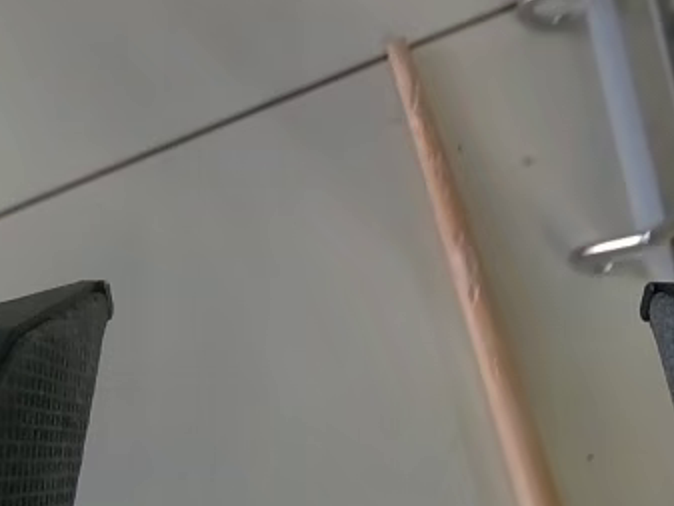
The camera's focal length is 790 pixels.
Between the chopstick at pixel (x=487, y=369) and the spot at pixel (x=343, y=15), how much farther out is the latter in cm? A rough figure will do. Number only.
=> 2
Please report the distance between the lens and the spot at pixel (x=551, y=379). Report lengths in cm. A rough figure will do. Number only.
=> 15
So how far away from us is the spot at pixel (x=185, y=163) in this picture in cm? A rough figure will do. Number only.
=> 16
